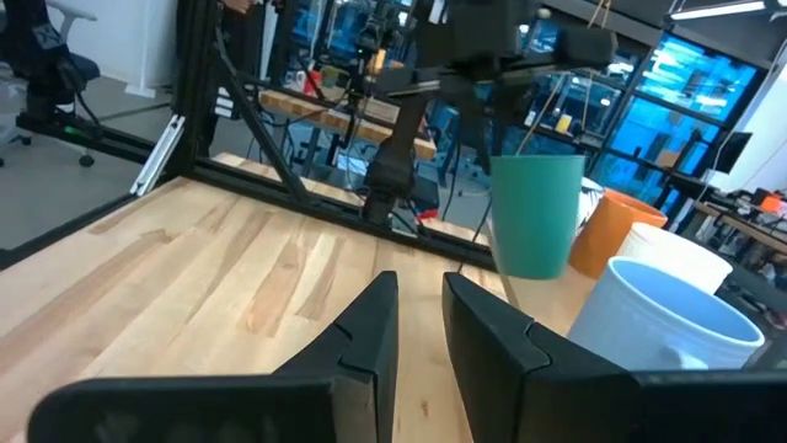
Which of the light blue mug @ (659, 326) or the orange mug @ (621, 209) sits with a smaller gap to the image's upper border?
The orange mug.
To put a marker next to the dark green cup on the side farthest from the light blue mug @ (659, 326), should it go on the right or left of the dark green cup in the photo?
Left.
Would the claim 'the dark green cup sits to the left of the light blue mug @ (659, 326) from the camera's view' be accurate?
Yes.
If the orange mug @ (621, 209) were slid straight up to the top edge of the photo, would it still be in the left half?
No.
